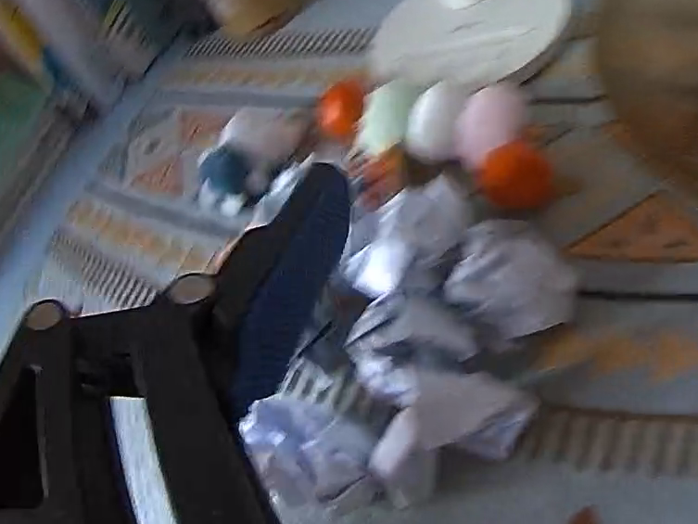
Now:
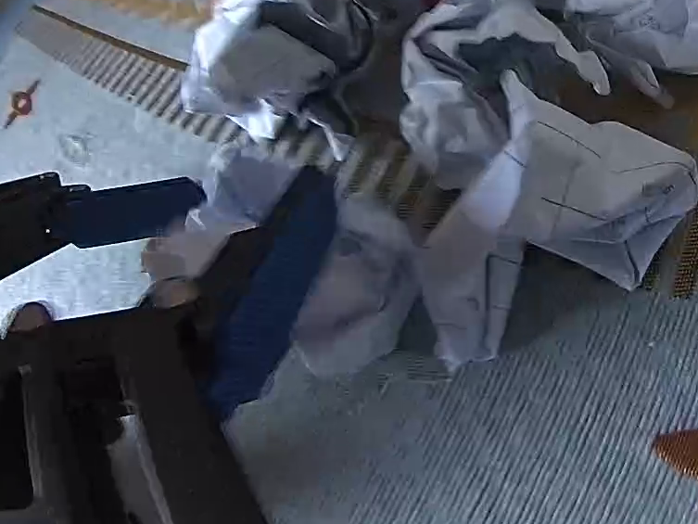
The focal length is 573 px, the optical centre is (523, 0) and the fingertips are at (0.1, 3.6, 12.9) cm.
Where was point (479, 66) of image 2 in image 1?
[398, 347]
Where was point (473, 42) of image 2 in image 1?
[390, 335]
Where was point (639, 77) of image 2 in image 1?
[495, 344]
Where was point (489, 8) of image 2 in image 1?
[399, 311]
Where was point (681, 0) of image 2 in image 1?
[521, 290]
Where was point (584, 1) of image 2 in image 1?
[455, 298]
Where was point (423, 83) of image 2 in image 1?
[365, 360]
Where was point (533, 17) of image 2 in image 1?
[426, 311]
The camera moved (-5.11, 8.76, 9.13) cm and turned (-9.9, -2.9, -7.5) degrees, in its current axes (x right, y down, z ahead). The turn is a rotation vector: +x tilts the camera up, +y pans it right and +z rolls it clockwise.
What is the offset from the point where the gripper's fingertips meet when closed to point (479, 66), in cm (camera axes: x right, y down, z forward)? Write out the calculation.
Same point in image 1: (398, 347)
Lens distortion: too large to triangulate
Depth by eye ≈ 15.7 cm
Right of the camera = (x - centre x) × depth / focal length = (479 - 523) × 15.7 / 573 = -1.2 cm
Down from the camera = (y - centre y) × depth / focal length = (66 - 0) × 15.7 / 573 = 1.8 cm
From the fingertips = (right, down, depth) - fingertips = (-1.2, 1.8, 15.7) - (0.1, 3.6, 12.9) = (-1.3, -1.8, 2.8) cm
Between the fingers? no
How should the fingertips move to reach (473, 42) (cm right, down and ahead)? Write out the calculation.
Same point in image 1: (390, 335)
Lens distortion: too large to triangulate
Depth by eye ≈ 15.3 cm
Right of the camera = (x - centre x) × depth / focal length = (473 - 523) × 15.3 / 573 = -1.3 cm
Down from the camera = (y - centre y) × depth / focal length = (42 - 0) × 15.3 / 573 = 1.1 cm
From the fingertips = (right, down, depth) - fingertips = (-1.3, 1.1, 15.3) - (0.1, 3.6, 12.9) = (-1.4, -2.5, 2.4) cm
Between the fingers? no
